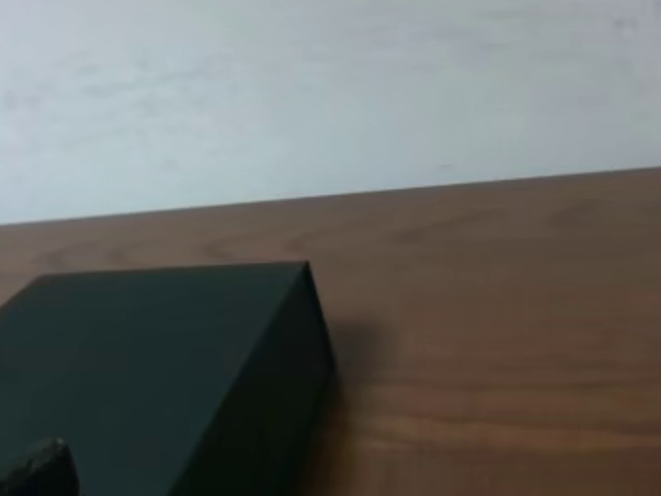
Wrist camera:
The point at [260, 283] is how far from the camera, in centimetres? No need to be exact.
approx. 35 cm
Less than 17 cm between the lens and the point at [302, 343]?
no
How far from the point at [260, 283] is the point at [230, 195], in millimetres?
approx. 376 mm
